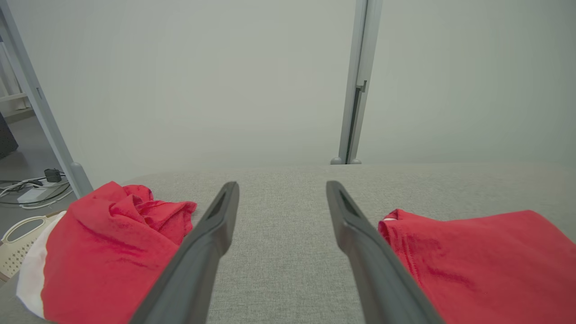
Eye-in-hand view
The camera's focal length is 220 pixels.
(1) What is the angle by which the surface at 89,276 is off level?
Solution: About 23 degrees
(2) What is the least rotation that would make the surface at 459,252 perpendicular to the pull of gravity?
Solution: About 25 degrees
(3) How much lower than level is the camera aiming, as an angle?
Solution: About 26 degrees
